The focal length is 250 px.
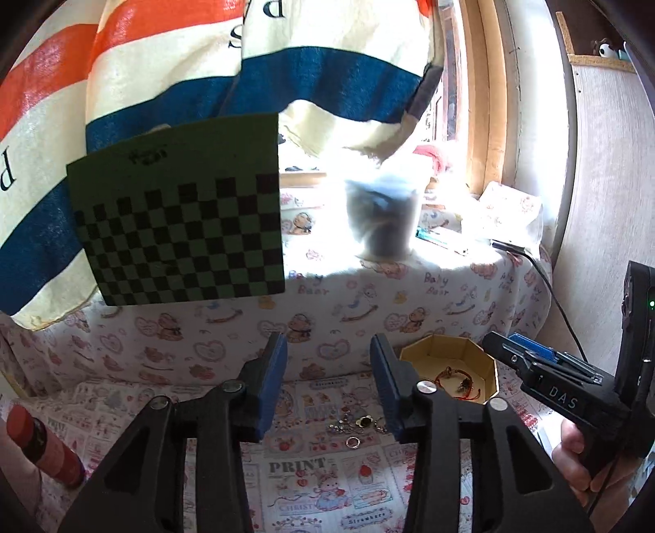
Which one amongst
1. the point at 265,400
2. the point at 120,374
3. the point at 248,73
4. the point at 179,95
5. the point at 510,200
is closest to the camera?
the point at 265,400

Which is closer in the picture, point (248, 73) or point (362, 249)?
point (248, 73)

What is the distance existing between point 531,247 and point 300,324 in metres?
0.34

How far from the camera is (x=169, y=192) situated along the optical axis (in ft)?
0.44

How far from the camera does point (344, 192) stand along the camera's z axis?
0.771 ft

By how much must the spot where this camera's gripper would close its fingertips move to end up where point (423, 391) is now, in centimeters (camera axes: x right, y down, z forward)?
(3.2, 0.3, -6.0)

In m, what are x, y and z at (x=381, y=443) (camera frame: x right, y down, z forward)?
(0.056, 0.171, 0.206)

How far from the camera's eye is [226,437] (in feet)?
0.17

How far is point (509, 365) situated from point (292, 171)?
34.2 cm

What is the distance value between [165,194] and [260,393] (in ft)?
0.45

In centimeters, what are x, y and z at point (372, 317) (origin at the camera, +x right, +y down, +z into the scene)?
(4.9, 4.6, 25.6)

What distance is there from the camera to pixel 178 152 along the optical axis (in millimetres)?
123

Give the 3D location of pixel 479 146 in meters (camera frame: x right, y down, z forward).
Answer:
(0.271, -0.223, 0.341)

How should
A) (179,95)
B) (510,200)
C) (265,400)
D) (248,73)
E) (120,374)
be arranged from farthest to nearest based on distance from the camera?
(510,200)
(120,374)
(179,95)
(248,73)
(265,400)

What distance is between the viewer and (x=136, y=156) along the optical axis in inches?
4.53

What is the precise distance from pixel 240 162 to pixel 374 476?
10.84 inches

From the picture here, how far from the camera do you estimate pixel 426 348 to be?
298 mm

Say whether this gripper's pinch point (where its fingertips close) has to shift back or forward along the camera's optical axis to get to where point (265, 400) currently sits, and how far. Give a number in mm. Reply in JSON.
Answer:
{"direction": "back", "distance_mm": 56}

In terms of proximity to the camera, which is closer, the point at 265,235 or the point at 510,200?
the point at 265,235

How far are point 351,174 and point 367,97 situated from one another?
75 millimetres

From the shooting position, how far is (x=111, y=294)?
0.16 meters

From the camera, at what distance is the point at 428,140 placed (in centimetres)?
43.1

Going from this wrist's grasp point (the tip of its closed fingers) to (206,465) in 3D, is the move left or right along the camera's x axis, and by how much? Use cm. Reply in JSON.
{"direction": "left", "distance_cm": 2.8}

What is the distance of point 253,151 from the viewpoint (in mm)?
135

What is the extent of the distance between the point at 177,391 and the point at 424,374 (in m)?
0.31

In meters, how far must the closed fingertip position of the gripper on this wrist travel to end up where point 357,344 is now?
0.15

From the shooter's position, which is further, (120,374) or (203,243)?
(120,374)
